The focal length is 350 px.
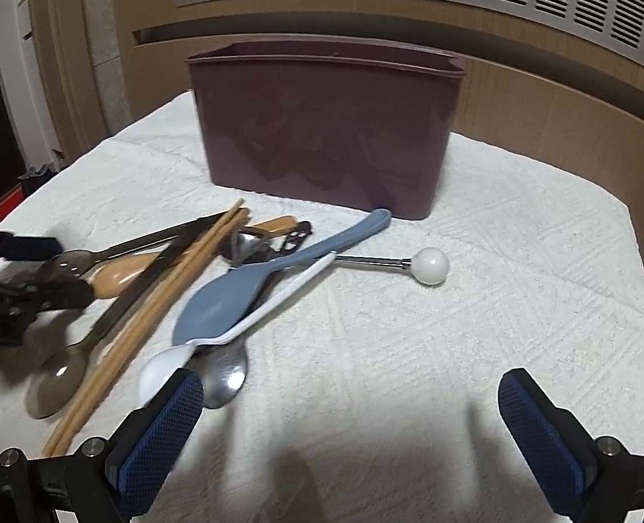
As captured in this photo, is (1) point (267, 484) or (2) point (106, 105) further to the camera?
(2) point (106, 105)

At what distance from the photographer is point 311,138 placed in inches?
8.56

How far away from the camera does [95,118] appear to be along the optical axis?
1.724 ft

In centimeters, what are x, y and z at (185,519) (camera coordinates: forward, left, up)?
(10.7, 5.9, -10.4)

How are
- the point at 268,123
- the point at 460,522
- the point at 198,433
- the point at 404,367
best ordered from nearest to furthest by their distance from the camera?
1. the point at 460,522
2. the point at 198,433
3. the point at 404,367
4. the point at 268,123

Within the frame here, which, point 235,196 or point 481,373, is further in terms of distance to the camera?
point 235,196

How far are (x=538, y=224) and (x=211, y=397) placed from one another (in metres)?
0.249

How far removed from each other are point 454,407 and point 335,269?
103 millimetres

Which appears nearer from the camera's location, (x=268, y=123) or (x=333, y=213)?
(x=268, y=123)

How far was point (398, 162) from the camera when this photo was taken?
20.9 cm

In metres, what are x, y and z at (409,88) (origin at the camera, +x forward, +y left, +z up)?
(0.174, -0.047, 0.097)

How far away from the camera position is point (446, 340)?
168 millimetres

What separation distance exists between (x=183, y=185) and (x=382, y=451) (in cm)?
25.1

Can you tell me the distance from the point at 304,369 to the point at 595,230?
254mm

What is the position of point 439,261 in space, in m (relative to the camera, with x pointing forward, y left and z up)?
(0.187, -0.065, 0.000)

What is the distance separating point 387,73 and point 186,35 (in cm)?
43.7

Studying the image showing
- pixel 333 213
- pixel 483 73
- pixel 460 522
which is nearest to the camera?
pixel 460 522

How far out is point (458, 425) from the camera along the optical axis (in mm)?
135

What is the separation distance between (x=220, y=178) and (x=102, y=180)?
145 mm

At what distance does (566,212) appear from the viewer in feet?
0.794

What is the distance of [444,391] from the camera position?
148 millimetres

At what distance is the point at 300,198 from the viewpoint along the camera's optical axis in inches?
10.03

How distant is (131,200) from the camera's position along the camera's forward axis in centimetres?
26.8
